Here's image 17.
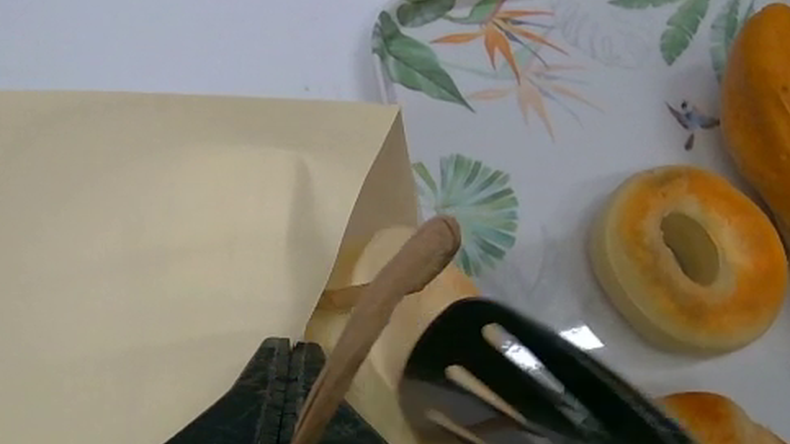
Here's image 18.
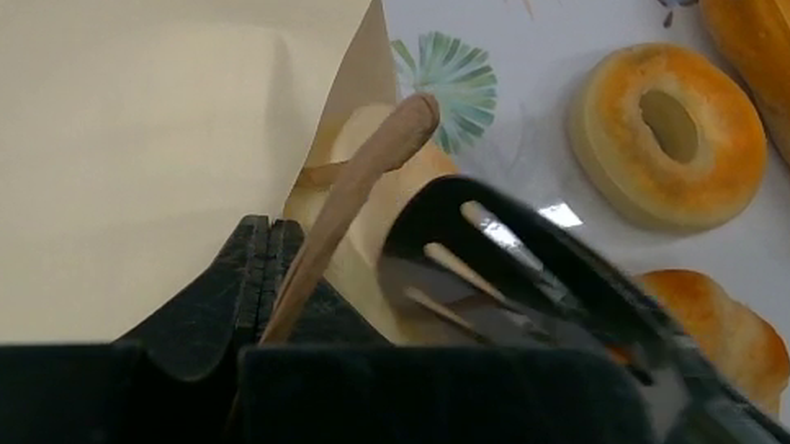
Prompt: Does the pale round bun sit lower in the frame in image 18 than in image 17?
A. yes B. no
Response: B

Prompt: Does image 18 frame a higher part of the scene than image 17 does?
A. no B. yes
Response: A

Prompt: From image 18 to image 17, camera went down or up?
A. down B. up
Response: B

